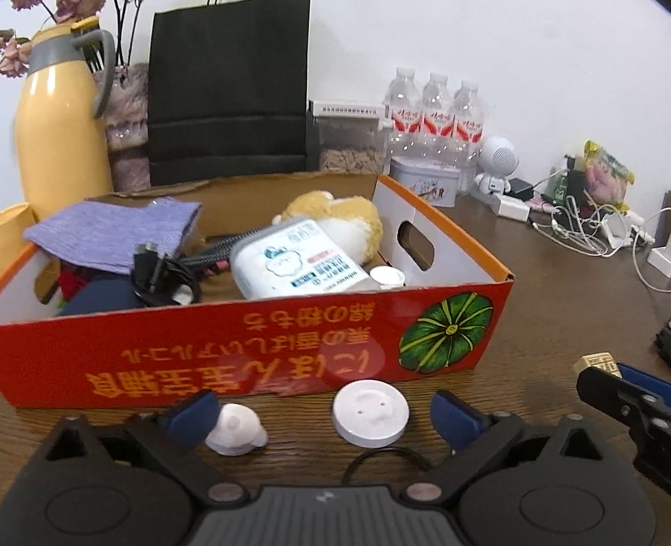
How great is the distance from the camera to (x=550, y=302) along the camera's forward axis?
0.292 meters

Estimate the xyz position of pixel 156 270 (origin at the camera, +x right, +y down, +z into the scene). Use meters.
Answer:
(-0.114, -0.004, 0.196)

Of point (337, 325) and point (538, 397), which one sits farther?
point (538, 397)

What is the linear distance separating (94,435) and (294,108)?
467 mm

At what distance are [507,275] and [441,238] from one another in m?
0.076

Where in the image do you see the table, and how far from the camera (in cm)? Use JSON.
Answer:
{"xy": [553, 303], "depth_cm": 29.1}

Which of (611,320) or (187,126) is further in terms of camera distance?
(187,126)

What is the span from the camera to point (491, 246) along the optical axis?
39.1 cm

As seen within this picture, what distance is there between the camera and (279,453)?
0.147 m

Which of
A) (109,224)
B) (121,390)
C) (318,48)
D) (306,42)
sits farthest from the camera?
(318,48)

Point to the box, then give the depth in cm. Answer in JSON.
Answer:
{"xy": [235, 349], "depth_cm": 14.8}

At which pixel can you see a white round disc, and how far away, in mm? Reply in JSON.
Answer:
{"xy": [370, 416], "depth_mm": 161}

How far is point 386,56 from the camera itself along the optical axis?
52.5 cm

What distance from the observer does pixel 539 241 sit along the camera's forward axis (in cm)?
44.3

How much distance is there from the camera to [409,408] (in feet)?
0.578

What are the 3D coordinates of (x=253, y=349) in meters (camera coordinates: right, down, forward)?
(-0.038, 0.035, 0.151)

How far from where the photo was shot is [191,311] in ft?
0.430

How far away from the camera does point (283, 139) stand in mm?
466

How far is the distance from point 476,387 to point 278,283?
13.8 cm

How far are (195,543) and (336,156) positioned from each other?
50.2cm

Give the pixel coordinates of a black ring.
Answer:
(387, 460)
